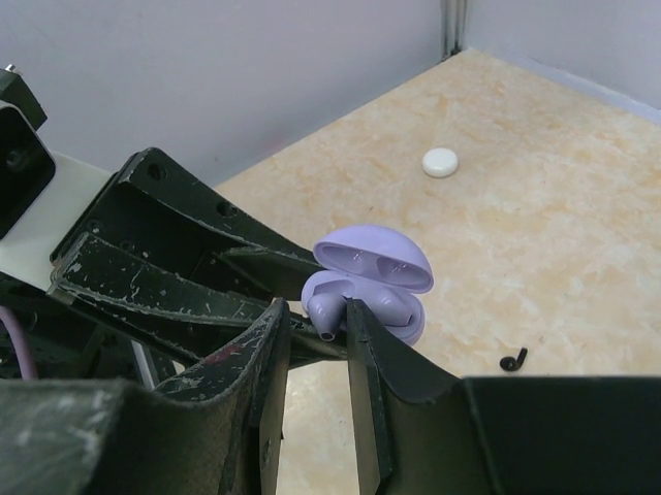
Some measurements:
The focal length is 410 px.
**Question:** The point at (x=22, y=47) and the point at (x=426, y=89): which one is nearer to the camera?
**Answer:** the point at (x=22, y=47)

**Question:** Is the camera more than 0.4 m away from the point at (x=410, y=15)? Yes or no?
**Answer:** yes

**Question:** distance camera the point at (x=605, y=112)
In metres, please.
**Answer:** 0.585 m

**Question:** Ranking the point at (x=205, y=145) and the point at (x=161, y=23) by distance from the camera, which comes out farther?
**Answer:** the point at (x=205, y=145)

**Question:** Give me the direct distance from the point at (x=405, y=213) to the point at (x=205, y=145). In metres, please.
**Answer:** 0.361 m

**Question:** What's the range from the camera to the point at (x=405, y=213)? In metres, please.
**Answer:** 0.539 m

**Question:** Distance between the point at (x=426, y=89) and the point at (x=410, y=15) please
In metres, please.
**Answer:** 0.148 m

